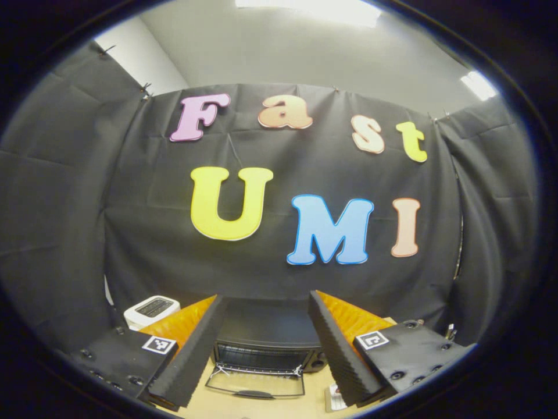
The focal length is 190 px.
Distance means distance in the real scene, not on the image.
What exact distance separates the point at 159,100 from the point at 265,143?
0.833 m

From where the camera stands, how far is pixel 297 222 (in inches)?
29.40

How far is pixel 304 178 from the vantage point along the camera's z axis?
0.778 metres

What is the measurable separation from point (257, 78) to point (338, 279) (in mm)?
2634

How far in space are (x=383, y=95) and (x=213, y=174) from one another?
2.478 metres

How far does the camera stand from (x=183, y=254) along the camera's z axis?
0.698 meters

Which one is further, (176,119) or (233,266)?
(176,119)

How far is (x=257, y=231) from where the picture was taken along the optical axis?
2.400ft

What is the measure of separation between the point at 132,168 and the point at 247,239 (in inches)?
29.41

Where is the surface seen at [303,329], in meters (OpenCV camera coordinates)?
(0.083, 0.394, 0.434)

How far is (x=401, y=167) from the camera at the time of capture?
80.0 centimetres

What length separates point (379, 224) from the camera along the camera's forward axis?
0.753 meters

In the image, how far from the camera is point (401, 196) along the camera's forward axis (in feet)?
2.551

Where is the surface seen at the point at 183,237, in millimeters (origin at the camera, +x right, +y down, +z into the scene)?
(-405, 134, 710)

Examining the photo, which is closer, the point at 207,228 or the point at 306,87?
the point at 207,228

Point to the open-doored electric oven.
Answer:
(265, 340)

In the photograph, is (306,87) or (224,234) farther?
(306,87)

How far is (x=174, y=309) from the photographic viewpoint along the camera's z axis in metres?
0.482
